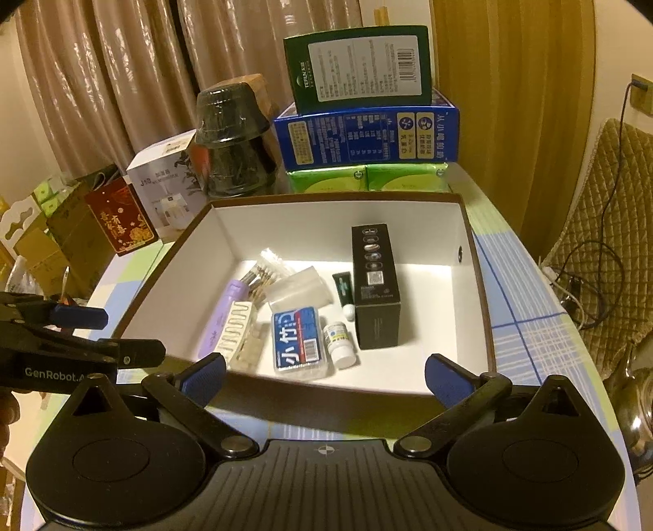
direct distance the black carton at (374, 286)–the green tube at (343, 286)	10 centimetres.
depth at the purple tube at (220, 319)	36 centimetres.
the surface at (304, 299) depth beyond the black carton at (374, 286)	9 centimetres.
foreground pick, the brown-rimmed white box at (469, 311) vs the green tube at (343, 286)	The brown-rimmed white box.
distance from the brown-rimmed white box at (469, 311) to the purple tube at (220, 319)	28 centimetres.
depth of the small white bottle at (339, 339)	32 centimetres.
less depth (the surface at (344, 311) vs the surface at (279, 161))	The surface at (344, 311).
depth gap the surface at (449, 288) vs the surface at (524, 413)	32 centimetres.
